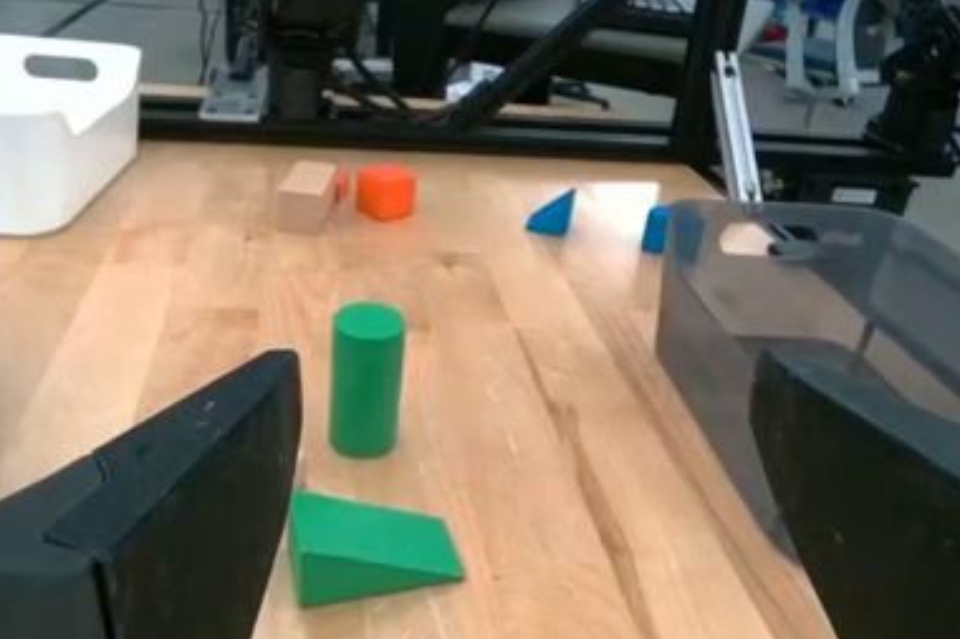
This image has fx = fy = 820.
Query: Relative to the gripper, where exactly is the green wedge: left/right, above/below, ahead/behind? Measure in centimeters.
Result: left by 3.6, down by 13.3, forward by 13.7
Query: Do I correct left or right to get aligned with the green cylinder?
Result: left
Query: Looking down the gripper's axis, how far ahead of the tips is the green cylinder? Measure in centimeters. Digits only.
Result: 19.4
